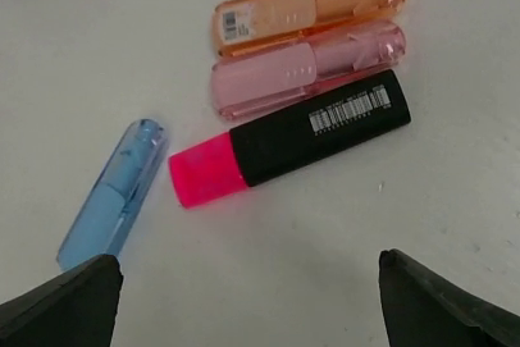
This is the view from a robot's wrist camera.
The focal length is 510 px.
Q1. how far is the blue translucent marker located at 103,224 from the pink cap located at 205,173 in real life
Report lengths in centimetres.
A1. 6.0

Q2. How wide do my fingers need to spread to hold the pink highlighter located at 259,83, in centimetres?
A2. 2.3

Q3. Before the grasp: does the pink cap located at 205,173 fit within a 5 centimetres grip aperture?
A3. Yes

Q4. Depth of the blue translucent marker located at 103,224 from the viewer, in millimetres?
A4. 241

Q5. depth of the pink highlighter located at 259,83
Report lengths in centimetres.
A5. 22.0

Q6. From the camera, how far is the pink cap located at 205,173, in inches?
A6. 8.7

